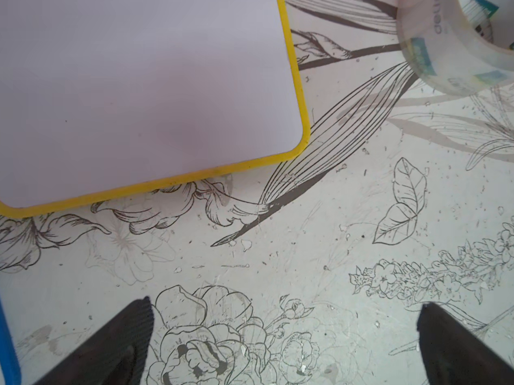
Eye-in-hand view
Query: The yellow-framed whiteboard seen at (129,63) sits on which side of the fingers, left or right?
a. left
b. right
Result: a.
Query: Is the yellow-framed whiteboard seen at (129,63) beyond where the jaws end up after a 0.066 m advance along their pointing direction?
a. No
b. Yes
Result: b.
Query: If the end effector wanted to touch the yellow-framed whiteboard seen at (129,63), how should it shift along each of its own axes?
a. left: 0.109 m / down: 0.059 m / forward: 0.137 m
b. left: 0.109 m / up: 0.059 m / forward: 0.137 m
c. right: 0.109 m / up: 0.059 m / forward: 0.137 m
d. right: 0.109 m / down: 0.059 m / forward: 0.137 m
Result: b.
